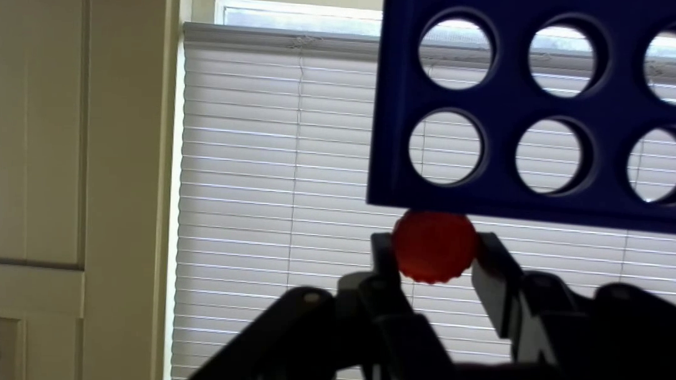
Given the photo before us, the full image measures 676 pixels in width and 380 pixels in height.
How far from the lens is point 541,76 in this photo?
2.291ft

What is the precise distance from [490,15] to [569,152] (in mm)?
640

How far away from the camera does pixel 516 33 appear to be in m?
0.15

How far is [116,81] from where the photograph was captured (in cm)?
72.1

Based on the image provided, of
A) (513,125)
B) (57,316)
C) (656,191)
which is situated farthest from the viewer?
(57,316)

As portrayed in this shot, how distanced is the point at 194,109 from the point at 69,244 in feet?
0.98

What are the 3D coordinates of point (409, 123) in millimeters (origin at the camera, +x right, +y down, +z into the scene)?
(24, -22, 153)

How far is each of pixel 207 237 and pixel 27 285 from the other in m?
0.30

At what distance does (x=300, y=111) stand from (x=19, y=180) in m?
0.46

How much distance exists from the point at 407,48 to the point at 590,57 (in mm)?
662

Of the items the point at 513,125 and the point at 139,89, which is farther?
the point at 139,89

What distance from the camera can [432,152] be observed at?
72.0 centimetres

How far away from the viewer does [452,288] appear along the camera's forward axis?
0.74 meters

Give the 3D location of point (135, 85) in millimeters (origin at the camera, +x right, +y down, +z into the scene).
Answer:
(-310, -160, 720)

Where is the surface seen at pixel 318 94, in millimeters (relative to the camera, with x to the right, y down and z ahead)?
(-31, -150, 723)

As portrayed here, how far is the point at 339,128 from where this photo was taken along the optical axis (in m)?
0.72

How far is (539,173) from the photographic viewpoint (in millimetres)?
712

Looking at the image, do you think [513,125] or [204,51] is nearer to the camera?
[513,125]

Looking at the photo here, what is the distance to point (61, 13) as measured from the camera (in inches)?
28.29

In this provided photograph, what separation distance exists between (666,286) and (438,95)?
0.77 m

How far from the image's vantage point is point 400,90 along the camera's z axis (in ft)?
0.50

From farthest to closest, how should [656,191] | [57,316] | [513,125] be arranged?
1. [57,316]
2. [656,191]
3. [513,125]

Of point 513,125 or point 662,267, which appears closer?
point 513,125
